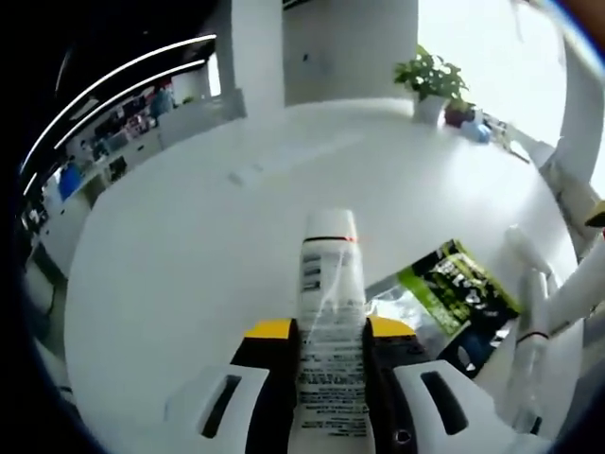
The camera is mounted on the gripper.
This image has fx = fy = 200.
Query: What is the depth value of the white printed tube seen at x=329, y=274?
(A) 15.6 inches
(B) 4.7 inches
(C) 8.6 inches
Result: (B)
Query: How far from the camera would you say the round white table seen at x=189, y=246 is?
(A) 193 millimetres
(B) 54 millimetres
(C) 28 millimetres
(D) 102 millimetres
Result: (A)
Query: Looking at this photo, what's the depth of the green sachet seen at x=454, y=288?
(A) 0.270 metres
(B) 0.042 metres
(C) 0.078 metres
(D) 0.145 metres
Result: (D)
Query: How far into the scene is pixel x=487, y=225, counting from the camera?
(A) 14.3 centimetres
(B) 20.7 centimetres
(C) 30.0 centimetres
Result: (B)
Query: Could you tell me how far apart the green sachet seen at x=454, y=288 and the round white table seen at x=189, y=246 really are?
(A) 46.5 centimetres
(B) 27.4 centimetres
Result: (B)
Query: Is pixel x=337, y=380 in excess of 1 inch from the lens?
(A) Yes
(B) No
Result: (A)
